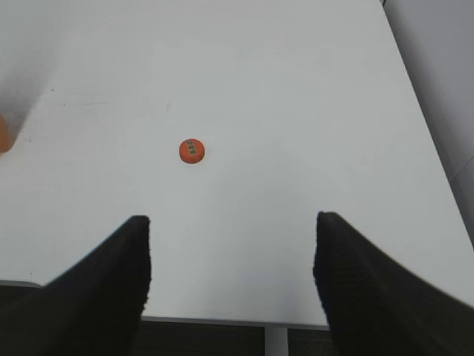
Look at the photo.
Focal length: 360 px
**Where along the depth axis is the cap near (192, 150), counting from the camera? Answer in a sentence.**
I'd say 0.419 meters.

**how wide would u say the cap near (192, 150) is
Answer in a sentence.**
My estimate is 0.029 meters.

